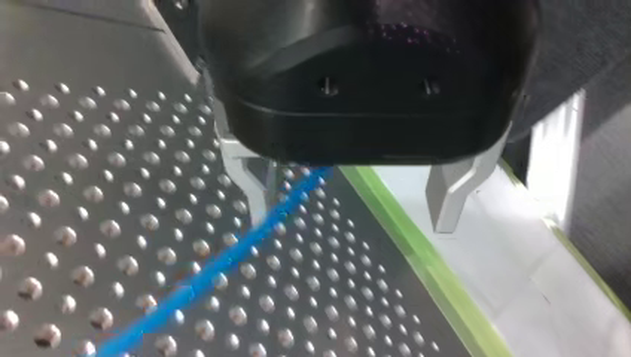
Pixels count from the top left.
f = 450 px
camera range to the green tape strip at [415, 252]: 370 mm
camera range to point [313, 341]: 243 mm
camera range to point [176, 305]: 200 mm
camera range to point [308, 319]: 251 mm
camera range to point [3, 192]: 188 mm
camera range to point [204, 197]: 259 mm
